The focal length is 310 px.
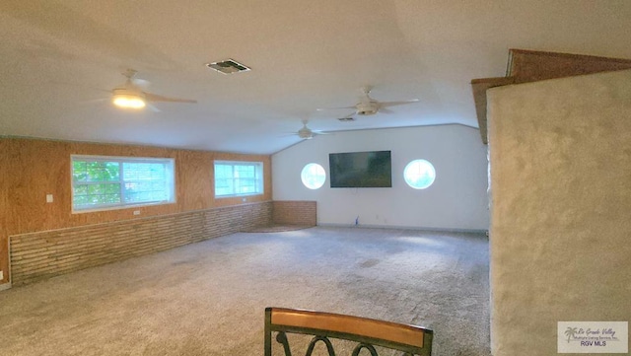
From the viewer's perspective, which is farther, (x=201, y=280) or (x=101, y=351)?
(x=201, y=280)

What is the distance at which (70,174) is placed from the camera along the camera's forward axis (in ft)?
15.8

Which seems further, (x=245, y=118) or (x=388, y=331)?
(x=245, y=118)

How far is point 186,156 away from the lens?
6.77 metres

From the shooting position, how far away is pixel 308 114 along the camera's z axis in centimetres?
538

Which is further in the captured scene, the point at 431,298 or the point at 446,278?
the point at 446,278

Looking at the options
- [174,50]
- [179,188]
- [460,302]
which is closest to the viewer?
[174,50]

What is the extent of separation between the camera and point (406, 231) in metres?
7.45

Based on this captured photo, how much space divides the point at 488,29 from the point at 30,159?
565cm

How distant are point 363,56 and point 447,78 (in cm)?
104

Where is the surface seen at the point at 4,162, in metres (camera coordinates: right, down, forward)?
(-4.10, -0.21, 4.10)

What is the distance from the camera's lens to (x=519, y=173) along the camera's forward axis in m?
2.06

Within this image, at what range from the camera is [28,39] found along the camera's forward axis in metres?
2.18

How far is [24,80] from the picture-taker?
2.84 m

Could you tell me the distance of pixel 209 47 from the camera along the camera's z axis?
8.05ft

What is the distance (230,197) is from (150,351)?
558 centimetres

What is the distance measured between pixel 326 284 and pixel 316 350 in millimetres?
1453

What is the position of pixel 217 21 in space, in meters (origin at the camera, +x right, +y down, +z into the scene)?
(-0.64, -1.03, 2.04)

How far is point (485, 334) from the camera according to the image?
103 inches

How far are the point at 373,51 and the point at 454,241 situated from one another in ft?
16.1

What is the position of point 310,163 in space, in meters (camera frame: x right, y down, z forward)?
(-0.15, -0.42, 8.79)

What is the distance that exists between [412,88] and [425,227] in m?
4.62

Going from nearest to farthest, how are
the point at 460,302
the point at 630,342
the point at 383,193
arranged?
the point at 630,342, the point at 460,302, the point at 383,193
